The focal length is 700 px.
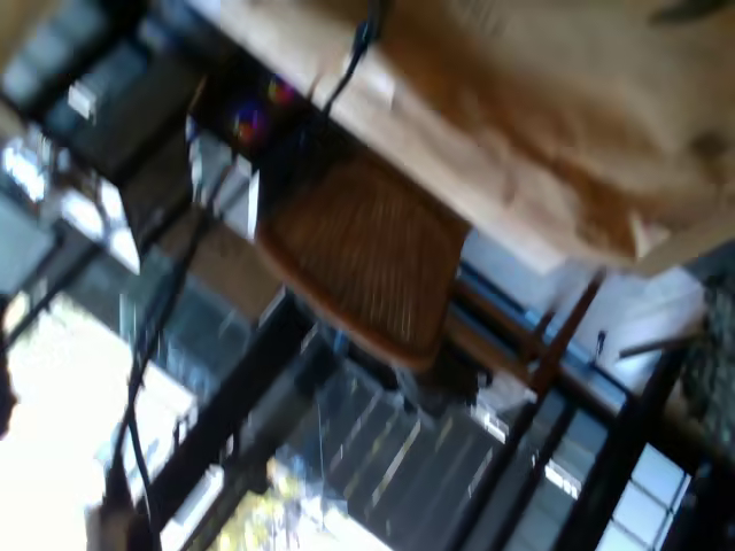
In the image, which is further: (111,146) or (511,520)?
(511,520)

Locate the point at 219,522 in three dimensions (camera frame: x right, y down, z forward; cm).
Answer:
(-61.3, 102.8, 298.2)

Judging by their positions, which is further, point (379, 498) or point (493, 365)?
point (379, 498)

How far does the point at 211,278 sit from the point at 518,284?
1106 mm

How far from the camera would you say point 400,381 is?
2163 millimetres

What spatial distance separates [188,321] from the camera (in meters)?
2.942

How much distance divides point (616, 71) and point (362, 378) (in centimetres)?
196.6

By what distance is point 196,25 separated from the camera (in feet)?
7.887

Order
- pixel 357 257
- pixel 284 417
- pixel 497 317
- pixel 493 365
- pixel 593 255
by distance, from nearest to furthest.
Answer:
pixel 593 255 < pixel 357 257 < pixel 493 365 < pixel 497 317 < pixel 284 417

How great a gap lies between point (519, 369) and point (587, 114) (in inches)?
69.14

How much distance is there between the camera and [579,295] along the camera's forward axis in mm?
2337

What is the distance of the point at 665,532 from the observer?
109.63 inches

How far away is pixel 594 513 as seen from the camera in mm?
2449

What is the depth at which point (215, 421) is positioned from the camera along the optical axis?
2695 millimetres

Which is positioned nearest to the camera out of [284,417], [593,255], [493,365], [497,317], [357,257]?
[593,255]

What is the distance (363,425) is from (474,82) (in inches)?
114.02

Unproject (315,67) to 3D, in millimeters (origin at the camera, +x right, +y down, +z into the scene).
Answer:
(-45, -193, 634)

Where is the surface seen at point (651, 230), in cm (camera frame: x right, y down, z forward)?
(21.6, -3.8, 52.9)

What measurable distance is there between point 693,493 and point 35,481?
2.646m

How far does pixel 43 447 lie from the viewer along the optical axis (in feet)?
9.730

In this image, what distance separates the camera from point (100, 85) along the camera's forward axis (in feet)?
8.272

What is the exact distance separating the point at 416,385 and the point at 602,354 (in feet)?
2.847

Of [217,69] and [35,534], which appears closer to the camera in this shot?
[217,69]
